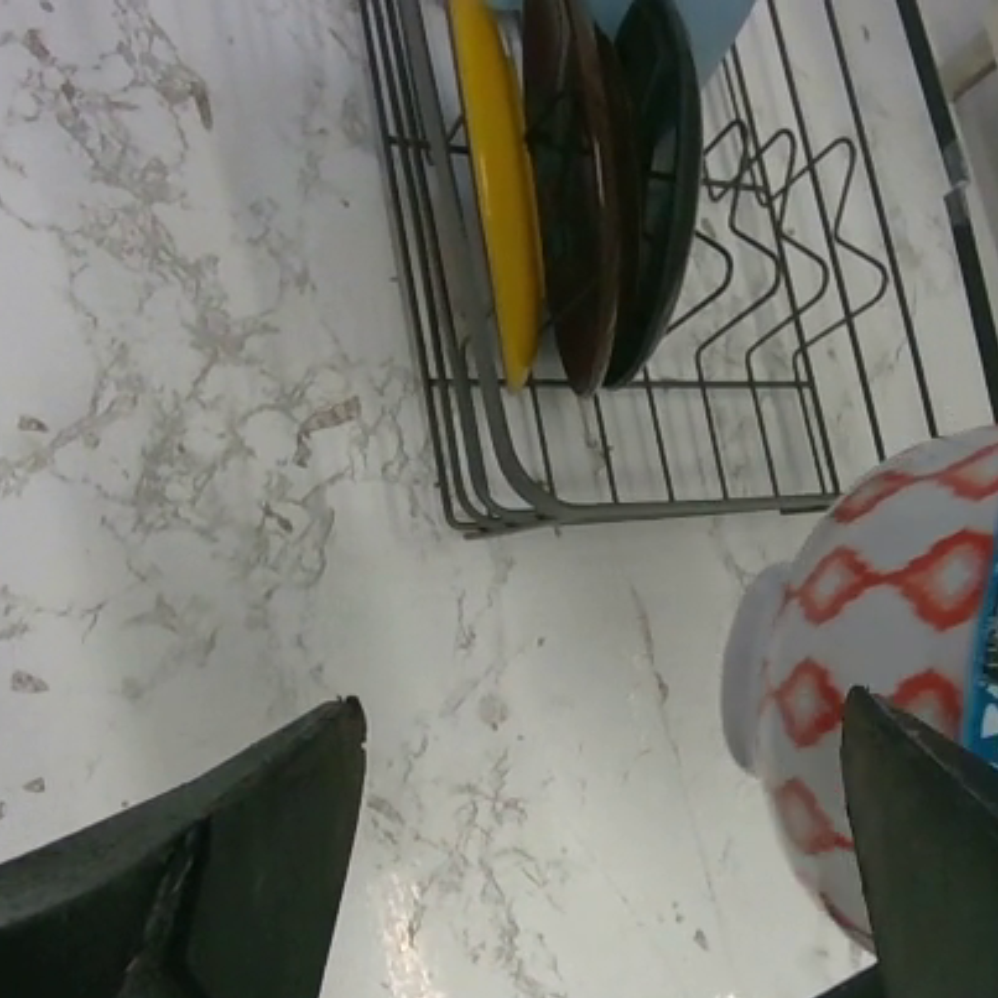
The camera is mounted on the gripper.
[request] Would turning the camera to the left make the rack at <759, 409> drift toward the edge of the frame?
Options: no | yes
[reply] yes
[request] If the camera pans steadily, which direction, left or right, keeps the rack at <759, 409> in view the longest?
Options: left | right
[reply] right
